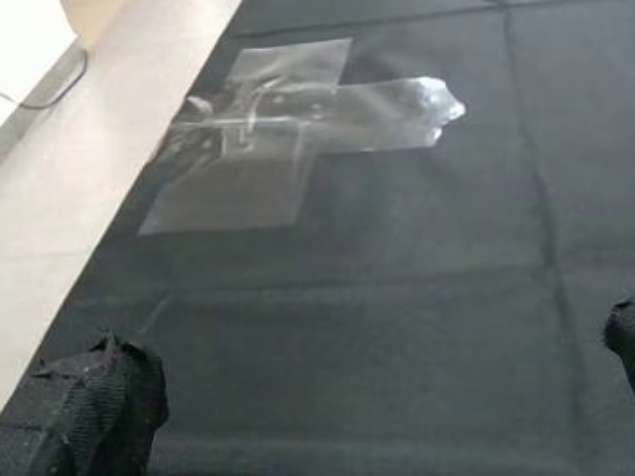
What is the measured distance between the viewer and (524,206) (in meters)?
0.24

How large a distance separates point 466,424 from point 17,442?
0.423 ft

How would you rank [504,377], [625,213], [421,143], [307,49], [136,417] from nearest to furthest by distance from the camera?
[136,417]
[504,377]
[625,213]
[421,143]
[307,49]

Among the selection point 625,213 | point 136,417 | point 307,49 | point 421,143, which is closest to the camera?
point 136,417

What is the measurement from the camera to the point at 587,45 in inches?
12.57

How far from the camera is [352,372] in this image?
19.7 centimetres

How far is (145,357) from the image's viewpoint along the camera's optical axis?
96 millimetres

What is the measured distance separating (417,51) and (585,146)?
11.5 centimetres

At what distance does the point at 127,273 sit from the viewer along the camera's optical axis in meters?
0.25

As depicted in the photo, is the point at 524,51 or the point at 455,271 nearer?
the point at 455,271

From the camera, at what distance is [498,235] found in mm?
231

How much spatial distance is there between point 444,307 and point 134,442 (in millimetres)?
135

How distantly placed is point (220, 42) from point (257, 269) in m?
0.20

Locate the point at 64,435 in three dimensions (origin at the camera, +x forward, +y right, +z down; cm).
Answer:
(7.1, -2.5, 1.9)

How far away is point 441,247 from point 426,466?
0.266 ft

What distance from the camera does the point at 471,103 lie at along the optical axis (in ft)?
0.98

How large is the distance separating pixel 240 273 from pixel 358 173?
0.211 feet

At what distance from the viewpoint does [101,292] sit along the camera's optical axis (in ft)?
0.80

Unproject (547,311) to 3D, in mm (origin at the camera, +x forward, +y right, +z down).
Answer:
(201, 64, 20)

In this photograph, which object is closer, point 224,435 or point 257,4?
point 224,435

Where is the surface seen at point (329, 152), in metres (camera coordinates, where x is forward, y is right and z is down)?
(0.289, 0.005, -0.034)

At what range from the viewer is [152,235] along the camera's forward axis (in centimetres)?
26.4

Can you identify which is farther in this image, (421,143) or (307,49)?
(307,49)
